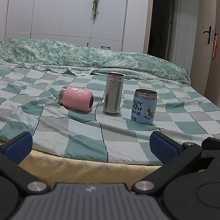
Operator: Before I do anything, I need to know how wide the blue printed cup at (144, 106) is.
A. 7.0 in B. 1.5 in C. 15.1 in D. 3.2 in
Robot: D. 3.2 in
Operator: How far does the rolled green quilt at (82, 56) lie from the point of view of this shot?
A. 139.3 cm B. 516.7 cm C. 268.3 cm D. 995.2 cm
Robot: A. 139.3 cm
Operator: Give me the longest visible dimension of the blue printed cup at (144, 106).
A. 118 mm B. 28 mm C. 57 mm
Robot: A. 118 mm
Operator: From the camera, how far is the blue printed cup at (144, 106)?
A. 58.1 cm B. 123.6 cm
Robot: A. 58.1 cm
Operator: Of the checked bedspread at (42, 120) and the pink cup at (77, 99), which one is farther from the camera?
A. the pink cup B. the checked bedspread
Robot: A. the pink cup
